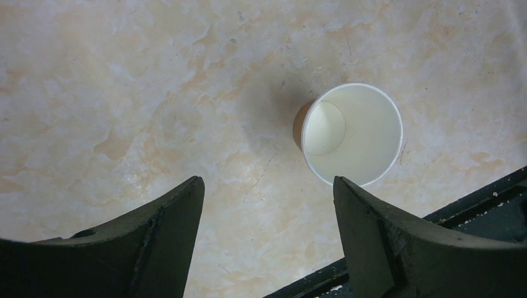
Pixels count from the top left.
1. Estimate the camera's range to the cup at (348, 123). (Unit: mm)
I'd estimate 305 millimeters.
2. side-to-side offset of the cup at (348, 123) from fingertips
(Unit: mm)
I'd say 91 millimeters right.
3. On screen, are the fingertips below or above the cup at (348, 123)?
The fingertips appear below the cup at (348, 123) in the photo.
